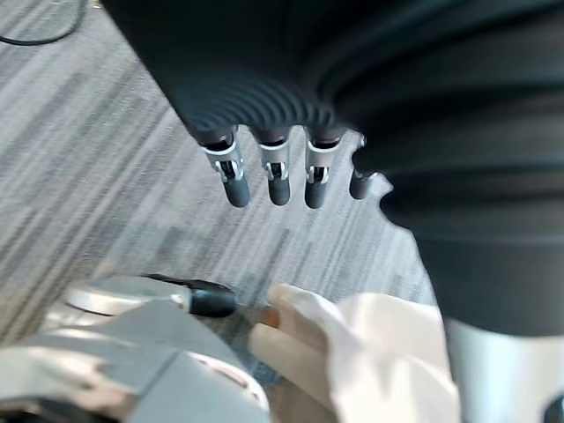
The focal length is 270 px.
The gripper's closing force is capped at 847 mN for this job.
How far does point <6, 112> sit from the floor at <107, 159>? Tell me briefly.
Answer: Straight line: 19.3cm.
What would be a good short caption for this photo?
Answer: Robotic fingers above a striped carpet
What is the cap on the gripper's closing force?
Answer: The closing force is capped at 847 mN.
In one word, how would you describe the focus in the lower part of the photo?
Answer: Blurry
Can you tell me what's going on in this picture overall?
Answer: A black robotic hand with grey metal joints hangs into view from above, over a grey striped carpet. Below it are some blurry pale grey and white robot-like parts, with a cream-coloured object resembling a hand or glove beside them.
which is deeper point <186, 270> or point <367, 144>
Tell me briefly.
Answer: Point <186, 270>, by depth.
